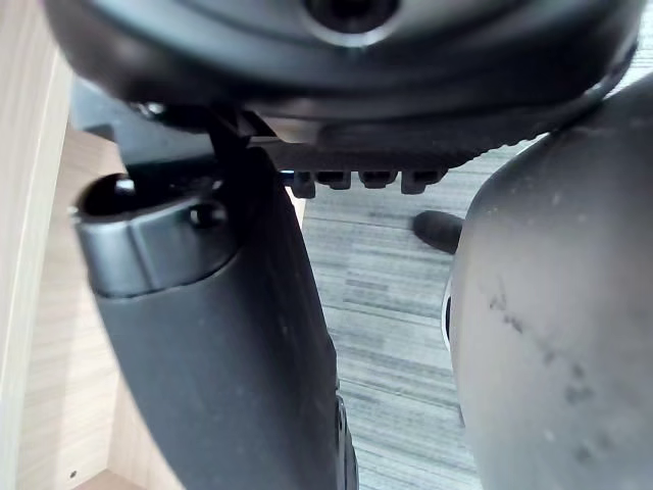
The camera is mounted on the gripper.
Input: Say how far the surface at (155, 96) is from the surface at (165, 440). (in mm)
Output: 65 mm.
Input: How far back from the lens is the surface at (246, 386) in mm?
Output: 61 mm.
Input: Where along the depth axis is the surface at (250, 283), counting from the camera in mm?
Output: 57 mm.
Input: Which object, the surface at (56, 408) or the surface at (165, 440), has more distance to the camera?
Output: The surface at (56, 408).
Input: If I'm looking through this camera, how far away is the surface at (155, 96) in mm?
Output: 47 mm.
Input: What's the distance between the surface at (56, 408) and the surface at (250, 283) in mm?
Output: 543 mm.
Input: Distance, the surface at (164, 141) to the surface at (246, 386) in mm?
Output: 48 mm.
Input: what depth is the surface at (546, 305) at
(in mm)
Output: 62 mm.
